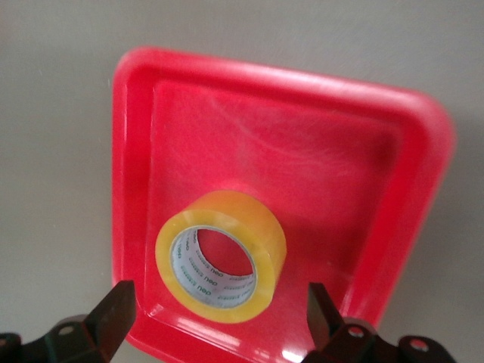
gripper aperture needed for the tape, in cm? No need to be exact.
12 cm
please estimate depth for the plain red tray
(in cm) No need to be exact.
24 cm
Straight-line distance, the plain red tray at (345, 156) to the tape at (221, 296), in cm? No need to be exact.
17 cm
